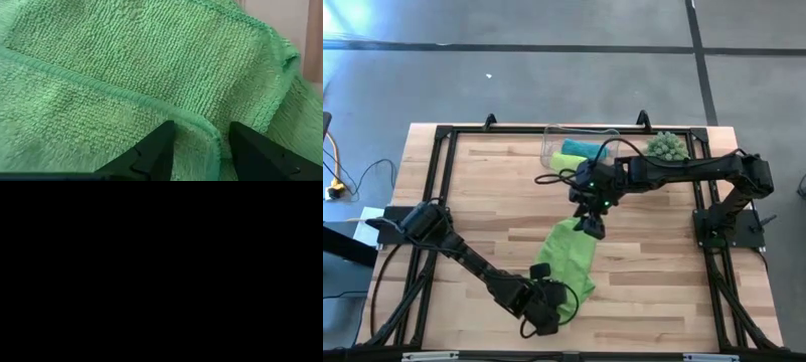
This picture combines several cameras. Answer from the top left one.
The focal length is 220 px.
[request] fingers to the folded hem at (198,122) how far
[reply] about 0.8 centimetres
